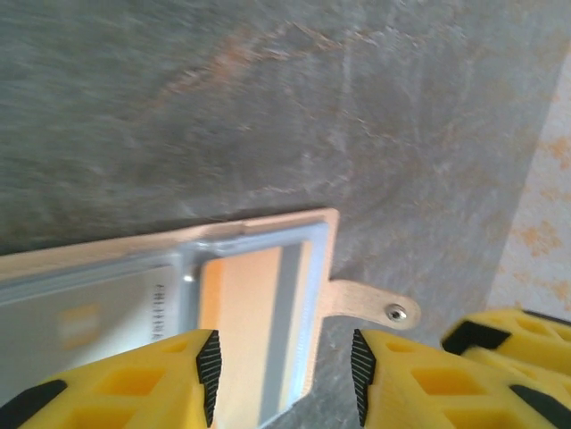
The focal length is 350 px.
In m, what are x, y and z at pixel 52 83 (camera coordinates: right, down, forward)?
(-0.051, -0.029, 0.077)

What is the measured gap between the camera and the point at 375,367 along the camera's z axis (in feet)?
0.24

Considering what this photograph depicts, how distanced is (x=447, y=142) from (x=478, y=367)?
0.718 ft

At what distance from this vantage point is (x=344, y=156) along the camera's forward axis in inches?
6.52

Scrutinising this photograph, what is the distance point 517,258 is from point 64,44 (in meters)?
0.64

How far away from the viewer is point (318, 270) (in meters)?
0.16

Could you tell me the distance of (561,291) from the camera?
0.52 m

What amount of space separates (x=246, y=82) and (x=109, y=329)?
0.279ft

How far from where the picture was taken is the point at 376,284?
0.23 metres

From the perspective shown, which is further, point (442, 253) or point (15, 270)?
point (442, 253)

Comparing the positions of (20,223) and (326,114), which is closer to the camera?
(20,223)

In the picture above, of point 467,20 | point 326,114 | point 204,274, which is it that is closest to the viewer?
point 204,274

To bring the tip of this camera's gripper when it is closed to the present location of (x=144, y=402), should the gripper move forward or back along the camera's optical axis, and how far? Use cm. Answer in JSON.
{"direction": "back", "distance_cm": 3.6}

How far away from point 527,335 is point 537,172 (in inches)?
20.61

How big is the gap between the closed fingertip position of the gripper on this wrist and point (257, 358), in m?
0.06

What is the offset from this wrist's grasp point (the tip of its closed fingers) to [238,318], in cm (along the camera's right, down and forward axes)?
(-1.7, 0.4, 3.9)

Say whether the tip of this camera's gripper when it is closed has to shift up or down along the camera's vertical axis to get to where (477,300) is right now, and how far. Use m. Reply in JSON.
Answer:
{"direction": "down", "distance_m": 0.088}

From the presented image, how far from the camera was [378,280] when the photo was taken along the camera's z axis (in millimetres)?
233

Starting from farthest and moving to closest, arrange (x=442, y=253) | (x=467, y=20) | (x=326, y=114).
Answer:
(x=442, y=253) → (x=467, y=20) → (x=326, y=114)

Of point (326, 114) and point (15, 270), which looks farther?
point (326, 114)

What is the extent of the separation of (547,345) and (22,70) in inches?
6.61

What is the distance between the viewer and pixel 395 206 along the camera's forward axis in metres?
0.22

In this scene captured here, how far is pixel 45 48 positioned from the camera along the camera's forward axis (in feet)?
0.25

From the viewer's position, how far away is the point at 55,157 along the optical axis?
8.2 cm

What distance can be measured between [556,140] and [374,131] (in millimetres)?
498

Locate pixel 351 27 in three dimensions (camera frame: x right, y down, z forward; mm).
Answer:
(29, -78, 144)

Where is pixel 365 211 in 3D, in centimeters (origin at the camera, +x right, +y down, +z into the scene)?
(4.7, -0.2, 19.4)
